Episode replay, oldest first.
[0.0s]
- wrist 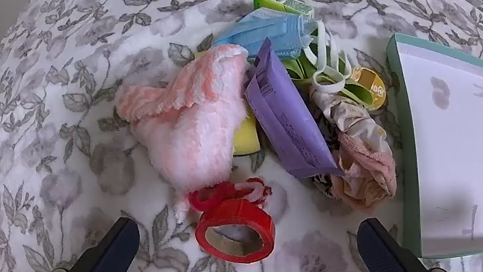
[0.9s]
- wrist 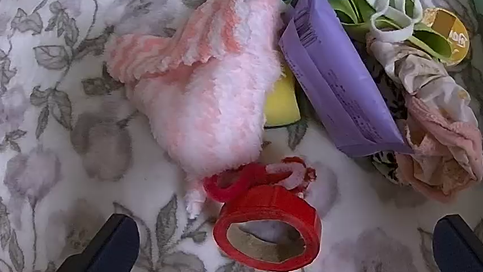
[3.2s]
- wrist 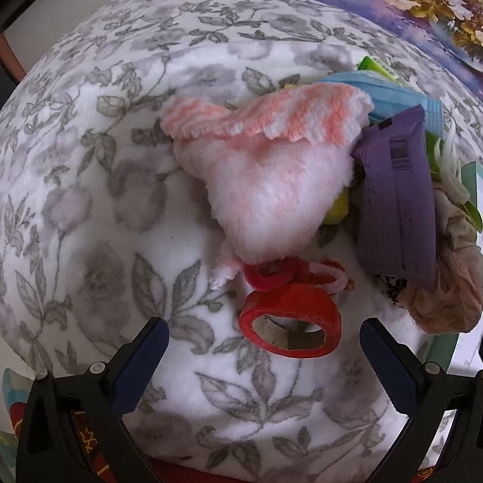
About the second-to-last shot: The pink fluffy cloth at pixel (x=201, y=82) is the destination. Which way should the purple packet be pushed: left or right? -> left
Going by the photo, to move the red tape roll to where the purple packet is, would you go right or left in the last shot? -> right
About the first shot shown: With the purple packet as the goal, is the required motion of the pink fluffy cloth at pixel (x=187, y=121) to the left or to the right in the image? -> right
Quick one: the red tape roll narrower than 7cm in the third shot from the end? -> yep
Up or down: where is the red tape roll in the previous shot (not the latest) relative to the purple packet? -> down
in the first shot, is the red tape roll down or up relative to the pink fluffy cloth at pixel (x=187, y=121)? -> down
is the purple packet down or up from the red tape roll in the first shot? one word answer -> up
